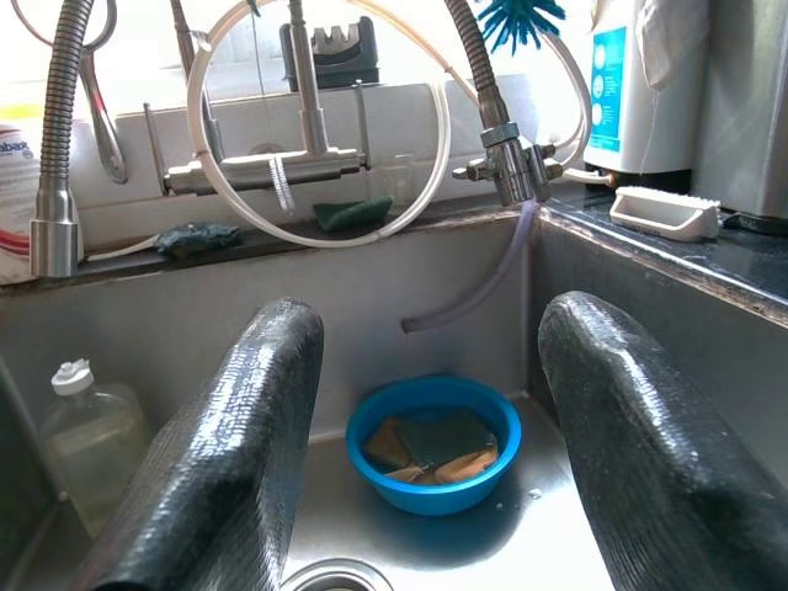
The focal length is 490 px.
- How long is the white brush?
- 7.9 centimeters
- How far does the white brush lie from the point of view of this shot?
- 36.1 centimeters
